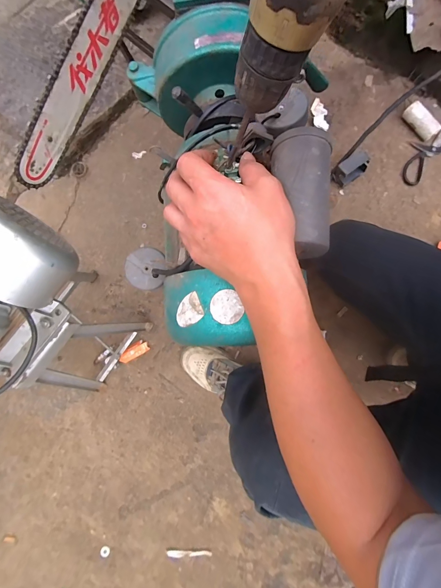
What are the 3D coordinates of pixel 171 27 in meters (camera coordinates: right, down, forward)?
(-0.059, -0.315, 0.317)

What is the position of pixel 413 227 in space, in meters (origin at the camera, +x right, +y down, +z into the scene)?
(0.506, -0.179, 0.770)

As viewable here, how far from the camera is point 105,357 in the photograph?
0.77 metres

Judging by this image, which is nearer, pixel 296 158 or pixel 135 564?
pixel 296 158

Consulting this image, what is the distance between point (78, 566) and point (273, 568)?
0.47m

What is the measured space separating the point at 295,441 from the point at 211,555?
0.72 m

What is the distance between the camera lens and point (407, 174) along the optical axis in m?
0.77

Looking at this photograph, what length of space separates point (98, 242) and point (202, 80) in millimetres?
620

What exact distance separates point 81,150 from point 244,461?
937 millimetres

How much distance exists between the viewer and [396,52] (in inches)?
30.38

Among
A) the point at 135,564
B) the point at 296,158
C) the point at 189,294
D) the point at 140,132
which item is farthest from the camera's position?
the point at 140,132

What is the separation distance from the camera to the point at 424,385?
450 mm

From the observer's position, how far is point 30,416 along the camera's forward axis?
76.5 centimetres

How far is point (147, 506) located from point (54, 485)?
24.3 centimetres

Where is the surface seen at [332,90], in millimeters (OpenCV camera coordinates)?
(319, -588, 805)

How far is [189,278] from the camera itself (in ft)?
0.96

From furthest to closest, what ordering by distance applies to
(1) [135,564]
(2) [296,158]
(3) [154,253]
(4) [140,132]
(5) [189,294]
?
(4) [140,132], (1) [135,564], (3) [154,253], (5) [189,294], (2) [296,158]

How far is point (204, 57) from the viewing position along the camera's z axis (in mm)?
306

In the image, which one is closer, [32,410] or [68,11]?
[32,410]

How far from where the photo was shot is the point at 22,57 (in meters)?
0.83

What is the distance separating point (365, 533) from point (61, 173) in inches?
40.39

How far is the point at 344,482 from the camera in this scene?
0.718ft
